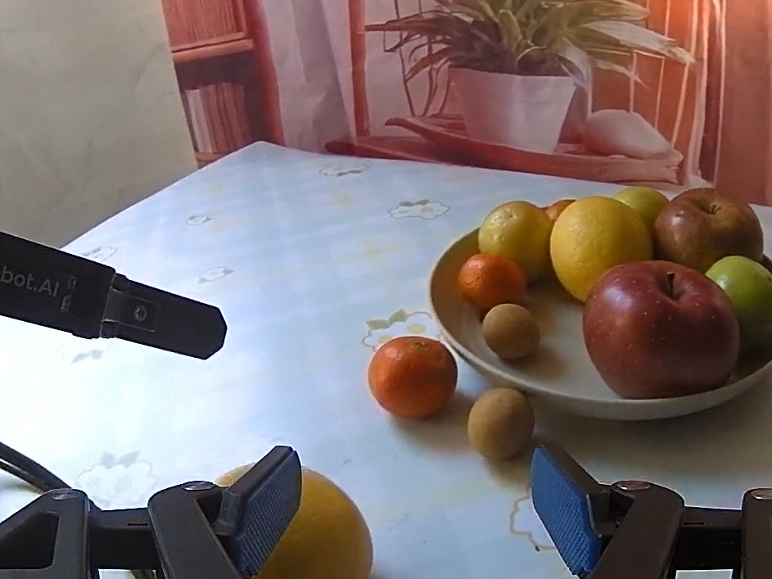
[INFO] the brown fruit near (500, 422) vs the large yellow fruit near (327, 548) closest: the large yellow fruit
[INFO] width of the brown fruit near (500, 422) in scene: 2.7 centimetres
